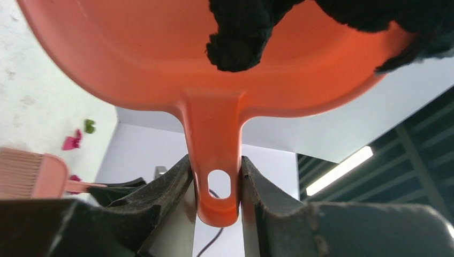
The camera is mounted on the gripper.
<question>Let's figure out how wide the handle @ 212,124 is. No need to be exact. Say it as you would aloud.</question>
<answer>Two centimetres</answer>
